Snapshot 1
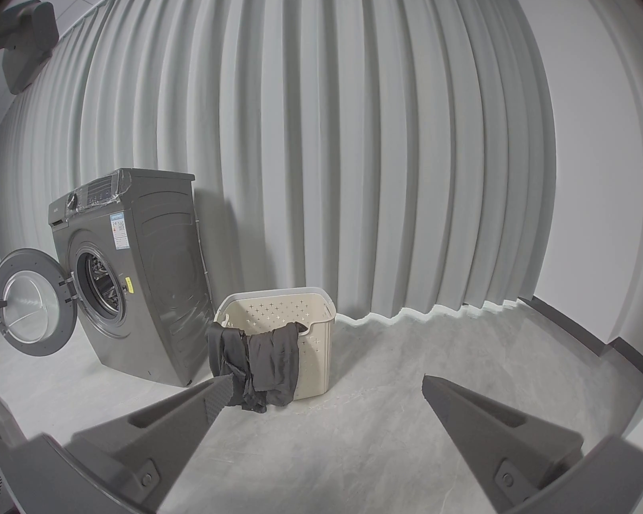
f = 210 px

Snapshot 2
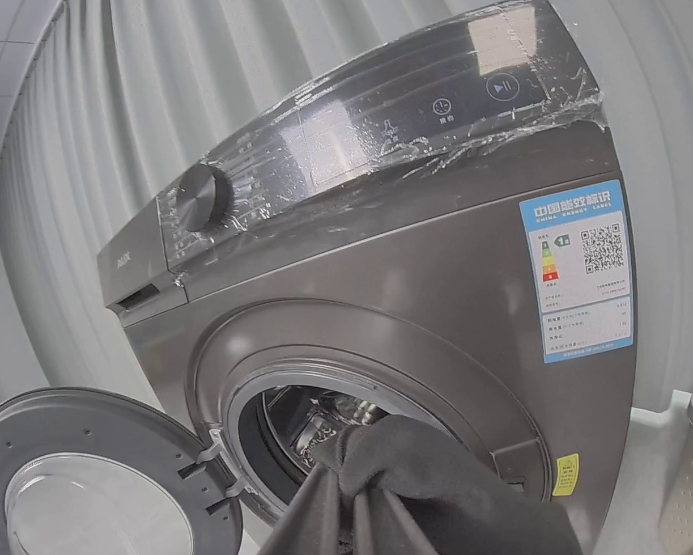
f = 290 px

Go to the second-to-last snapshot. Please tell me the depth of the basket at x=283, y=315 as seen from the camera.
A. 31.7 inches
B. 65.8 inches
A. 31.7 inches
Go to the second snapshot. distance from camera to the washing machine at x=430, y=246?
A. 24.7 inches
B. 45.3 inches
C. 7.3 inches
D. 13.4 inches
C. 7.3 inches
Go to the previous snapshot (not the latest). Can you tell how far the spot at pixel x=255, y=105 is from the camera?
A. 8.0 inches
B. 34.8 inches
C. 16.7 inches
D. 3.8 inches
B. 34.8 inches
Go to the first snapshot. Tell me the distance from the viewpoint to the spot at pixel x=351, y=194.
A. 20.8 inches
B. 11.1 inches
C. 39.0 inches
C. 39.0 inches
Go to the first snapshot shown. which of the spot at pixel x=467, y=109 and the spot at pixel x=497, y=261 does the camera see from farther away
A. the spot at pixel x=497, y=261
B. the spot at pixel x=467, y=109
A. the spot at pixel x=497, y=261
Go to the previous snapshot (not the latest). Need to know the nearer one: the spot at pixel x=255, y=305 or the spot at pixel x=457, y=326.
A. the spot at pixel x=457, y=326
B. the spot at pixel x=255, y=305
B. the spot at pixel x=255, y=305
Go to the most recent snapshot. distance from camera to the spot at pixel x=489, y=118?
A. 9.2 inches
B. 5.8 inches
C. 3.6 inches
B. 5.8 inches
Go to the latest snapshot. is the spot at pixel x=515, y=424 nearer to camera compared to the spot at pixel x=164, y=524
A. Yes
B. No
A. Yes
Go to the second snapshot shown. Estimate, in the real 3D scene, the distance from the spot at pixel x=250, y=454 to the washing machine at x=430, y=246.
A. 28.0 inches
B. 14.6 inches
B. 14.6 inches
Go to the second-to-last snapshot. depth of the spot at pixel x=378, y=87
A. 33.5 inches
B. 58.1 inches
A. 33.5 inches
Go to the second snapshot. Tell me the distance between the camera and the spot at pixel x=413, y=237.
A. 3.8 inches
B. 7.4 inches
B. 7.4 inches
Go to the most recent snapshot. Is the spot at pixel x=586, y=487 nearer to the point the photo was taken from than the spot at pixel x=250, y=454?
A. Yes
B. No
A. Yes
